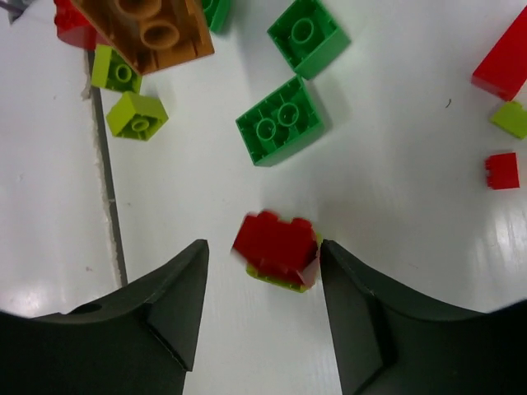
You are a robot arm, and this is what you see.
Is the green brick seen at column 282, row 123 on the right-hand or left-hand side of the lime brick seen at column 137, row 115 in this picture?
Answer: right
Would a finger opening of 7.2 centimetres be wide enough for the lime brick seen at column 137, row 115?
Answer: yes
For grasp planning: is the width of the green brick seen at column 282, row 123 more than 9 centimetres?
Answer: no
